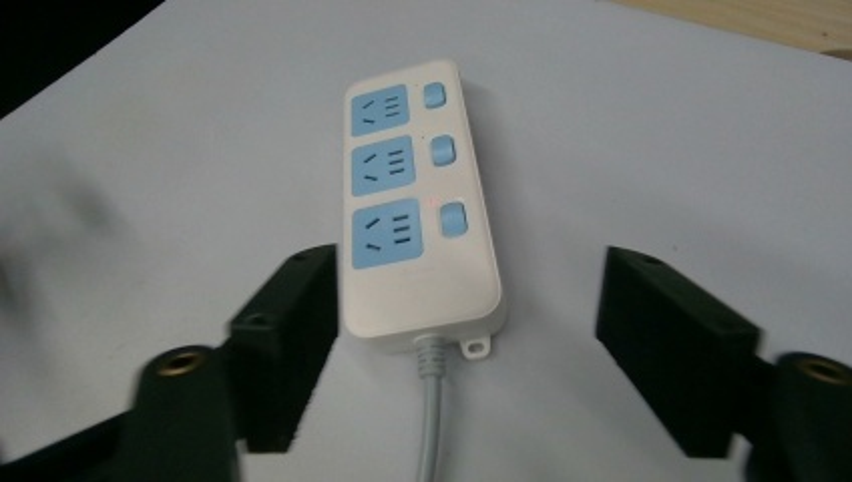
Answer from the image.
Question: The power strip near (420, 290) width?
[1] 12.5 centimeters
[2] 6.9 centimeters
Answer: [2]

